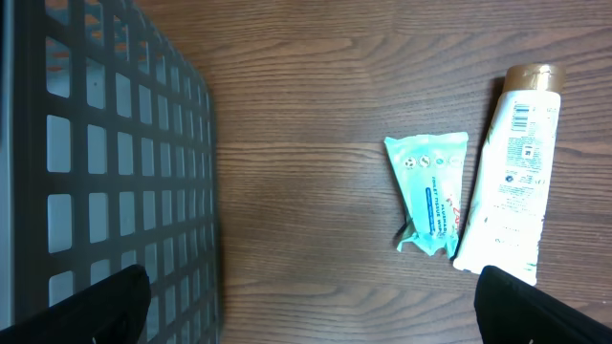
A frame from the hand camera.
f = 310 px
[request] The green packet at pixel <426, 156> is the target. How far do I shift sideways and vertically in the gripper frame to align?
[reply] 12.4cm to the right, 5.5cm down.
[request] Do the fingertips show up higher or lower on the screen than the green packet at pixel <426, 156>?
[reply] Lower.
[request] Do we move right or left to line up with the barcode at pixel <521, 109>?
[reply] Right.
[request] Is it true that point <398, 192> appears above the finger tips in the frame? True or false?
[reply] True.
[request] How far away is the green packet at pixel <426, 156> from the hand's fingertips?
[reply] 26.6cm.
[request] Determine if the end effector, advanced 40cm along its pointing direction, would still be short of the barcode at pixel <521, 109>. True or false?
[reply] False.
